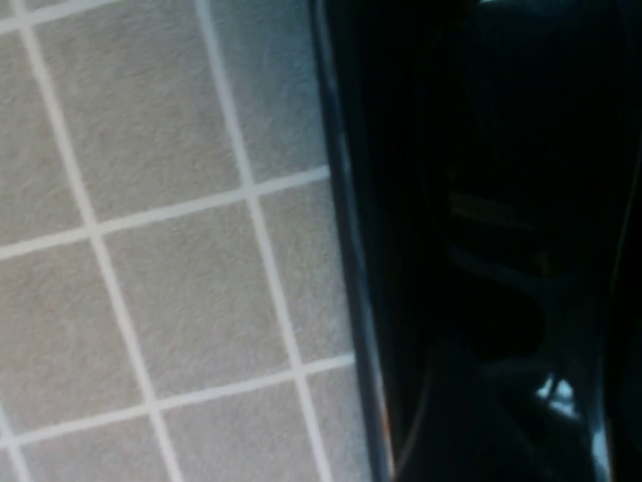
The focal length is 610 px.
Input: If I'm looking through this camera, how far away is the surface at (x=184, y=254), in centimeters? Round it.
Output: 16 centimeters
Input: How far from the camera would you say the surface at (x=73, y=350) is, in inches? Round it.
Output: 6 inches
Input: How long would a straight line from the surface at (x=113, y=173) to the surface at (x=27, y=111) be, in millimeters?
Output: 24 millimeters
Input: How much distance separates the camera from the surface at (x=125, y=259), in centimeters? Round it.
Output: 16 centimeters
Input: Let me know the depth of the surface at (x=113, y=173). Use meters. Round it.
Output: 0.15 meters
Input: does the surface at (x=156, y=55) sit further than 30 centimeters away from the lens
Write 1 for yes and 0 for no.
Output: 0
